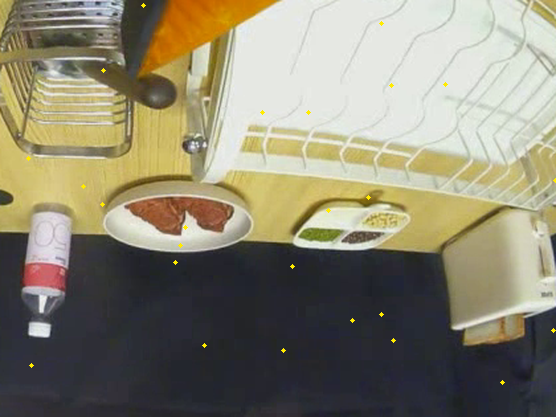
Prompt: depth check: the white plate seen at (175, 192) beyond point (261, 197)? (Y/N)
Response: N

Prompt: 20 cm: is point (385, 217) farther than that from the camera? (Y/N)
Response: Y

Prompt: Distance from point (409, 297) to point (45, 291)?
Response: 66.7 cm

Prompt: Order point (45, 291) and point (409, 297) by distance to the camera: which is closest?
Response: point (45, 291)

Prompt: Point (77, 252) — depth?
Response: 63.7 cm

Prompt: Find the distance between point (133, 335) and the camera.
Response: 61.8 cm

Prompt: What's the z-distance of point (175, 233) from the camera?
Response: 57.9 cm

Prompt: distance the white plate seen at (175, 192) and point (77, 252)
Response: 30.4 cm

